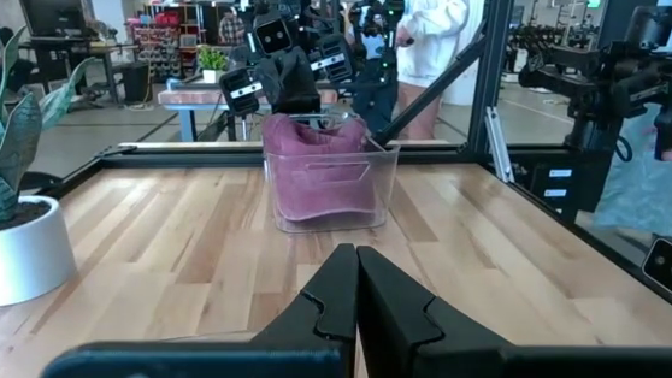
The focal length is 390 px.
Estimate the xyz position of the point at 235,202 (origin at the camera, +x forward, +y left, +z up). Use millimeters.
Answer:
(595, 155, -22)

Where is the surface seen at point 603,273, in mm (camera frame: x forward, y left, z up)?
(429, -294, -94)

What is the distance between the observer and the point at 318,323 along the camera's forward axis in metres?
0.06

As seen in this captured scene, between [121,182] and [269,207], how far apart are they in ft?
0.95

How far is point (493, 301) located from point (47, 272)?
0.44 metres

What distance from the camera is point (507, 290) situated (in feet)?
1.31

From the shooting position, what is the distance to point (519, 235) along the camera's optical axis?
51.0 cm

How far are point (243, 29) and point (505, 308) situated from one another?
0.48 meters

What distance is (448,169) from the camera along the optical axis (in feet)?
2.50

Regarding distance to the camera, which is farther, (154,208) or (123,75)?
(123,75)

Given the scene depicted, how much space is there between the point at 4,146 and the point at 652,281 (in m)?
0.63

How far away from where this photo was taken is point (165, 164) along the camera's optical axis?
2.452ft

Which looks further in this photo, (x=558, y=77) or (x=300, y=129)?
(x=558, y=77)

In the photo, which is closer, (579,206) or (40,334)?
(40,334)

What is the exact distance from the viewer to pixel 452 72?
0.73 meters

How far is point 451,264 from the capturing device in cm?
44.4

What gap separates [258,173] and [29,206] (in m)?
0.37

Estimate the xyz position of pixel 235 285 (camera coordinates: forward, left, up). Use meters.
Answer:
(0.396, 0.104, -0.100)

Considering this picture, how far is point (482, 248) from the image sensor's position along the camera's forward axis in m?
0.48

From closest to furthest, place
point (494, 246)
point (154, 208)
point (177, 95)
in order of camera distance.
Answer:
point (494, 246) < point (154, 208) < point (177, 95)

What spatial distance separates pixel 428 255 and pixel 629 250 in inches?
9.67

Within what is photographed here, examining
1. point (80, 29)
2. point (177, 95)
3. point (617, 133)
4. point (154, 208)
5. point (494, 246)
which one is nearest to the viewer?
point (494, 246)

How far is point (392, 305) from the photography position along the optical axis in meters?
0.07
